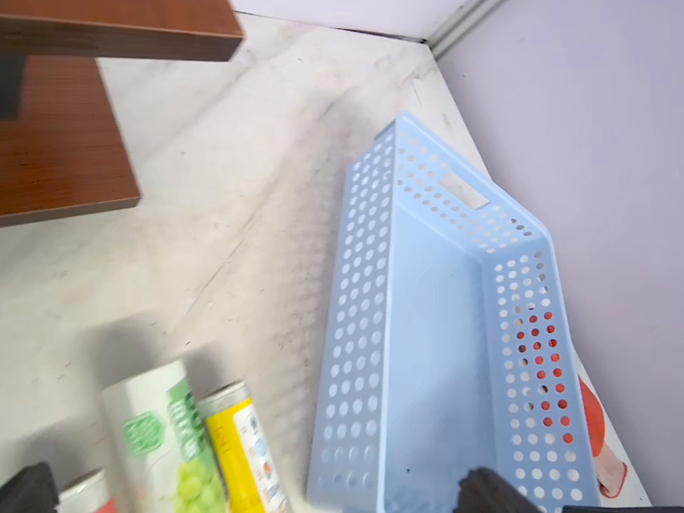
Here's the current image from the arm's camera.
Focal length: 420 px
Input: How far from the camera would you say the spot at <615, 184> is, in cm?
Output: roughly 66.1 cm
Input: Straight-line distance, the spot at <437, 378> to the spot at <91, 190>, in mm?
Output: roughly 351 mm
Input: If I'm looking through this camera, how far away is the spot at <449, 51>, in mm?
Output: roughly 743 mm
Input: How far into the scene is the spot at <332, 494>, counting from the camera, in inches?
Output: roughly 11.0 in
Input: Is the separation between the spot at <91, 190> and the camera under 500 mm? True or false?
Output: true
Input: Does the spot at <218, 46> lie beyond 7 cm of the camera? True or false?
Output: true
